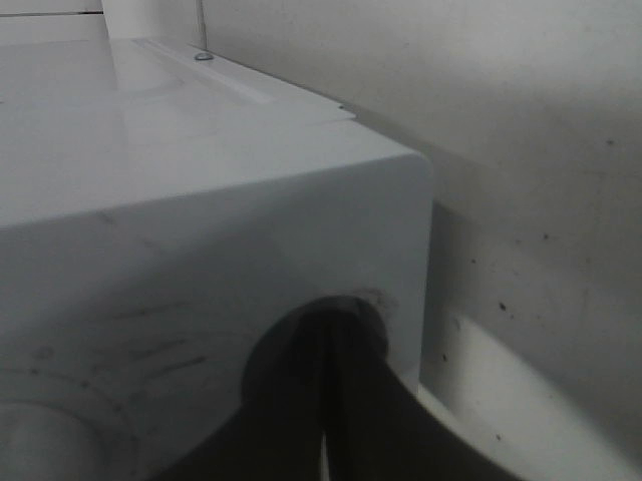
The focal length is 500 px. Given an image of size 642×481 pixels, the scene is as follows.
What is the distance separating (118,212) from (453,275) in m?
0.09

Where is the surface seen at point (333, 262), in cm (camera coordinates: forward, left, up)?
(10.1, -0.3, -0.8)

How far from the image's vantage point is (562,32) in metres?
0.09

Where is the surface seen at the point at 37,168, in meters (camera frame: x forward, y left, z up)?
(0.092, 0.051, 0.009)

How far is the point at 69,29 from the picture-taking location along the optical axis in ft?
2.63

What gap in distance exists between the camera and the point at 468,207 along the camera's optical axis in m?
0.12

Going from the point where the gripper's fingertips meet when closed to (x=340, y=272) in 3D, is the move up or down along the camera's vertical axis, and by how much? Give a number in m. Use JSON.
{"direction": "up", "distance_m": 0.021}

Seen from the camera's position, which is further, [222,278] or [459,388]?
[459,388]

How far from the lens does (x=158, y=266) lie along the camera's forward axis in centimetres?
8.5

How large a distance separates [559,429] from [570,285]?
0.115 feet

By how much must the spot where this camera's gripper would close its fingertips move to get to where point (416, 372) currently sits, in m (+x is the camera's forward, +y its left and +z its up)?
(0.006, -0.024, -0.007)

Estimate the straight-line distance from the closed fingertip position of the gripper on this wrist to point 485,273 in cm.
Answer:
4.4

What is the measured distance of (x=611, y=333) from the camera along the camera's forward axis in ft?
0.31

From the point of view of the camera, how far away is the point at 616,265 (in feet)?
0.30

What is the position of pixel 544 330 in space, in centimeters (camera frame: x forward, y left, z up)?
(11.0, -4.9, -2.4)

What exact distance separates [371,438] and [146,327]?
43mm

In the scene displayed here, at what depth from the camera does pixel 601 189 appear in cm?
9.1

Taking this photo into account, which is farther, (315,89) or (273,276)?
(315,89)

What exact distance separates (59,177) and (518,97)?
0.294 ft

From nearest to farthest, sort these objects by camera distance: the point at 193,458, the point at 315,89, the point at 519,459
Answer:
1. the point at 193,458
2. the point at 519,459
3. the point at 315,89

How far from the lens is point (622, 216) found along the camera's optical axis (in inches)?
3.49

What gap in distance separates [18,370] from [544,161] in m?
0.10

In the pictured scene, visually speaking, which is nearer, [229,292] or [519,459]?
[229,292]

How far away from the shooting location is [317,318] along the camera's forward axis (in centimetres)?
10.4

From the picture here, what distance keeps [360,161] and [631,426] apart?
7.1cm

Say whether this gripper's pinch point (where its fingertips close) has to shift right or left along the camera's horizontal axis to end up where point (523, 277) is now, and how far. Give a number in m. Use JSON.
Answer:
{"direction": "right", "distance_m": 0.045}

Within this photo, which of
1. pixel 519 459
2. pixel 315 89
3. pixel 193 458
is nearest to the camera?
pixel 193 458
